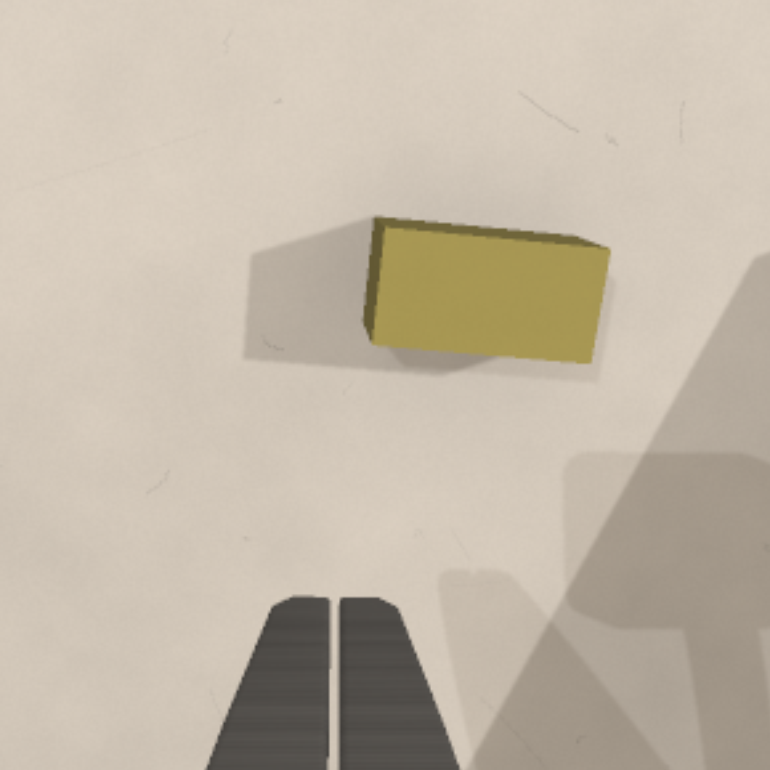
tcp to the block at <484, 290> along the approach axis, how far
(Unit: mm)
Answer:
The block at <484, 290> is 70 mm ahead.
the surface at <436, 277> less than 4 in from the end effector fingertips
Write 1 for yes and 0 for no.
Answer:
1
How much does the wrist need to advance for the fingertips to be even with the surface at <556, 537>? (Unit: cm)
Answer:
It's 8.0 cm.
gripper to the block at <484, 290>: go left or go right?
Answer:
From what I can see, right.
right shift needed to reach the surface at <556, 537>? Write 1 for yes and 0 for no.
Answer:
1
